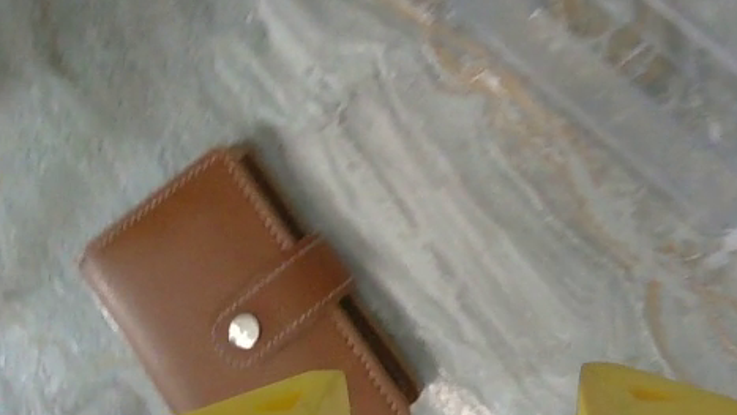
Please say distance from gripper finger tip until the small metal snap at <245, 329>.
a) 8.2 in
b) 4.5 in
b
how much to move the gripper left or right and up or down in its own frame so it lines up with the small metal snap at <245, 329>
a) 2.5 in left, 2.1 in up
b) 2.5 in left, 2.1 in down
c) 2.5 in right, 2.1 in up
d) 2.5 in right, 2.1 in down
b
